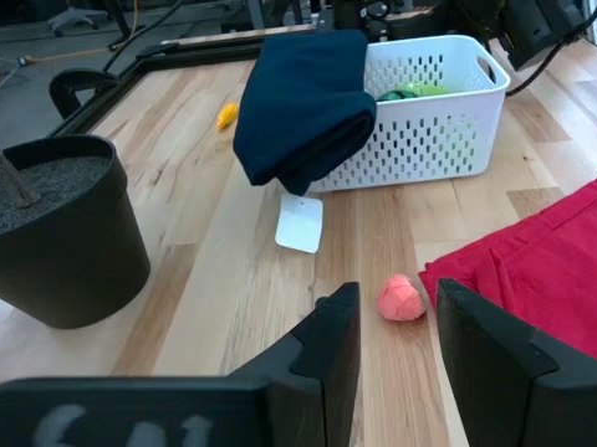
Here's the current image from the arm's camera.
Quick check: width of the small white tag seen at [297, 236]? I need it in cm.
3.4 centimetres
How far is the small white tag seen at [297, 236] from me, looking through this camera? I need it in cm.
32.1 centimetres
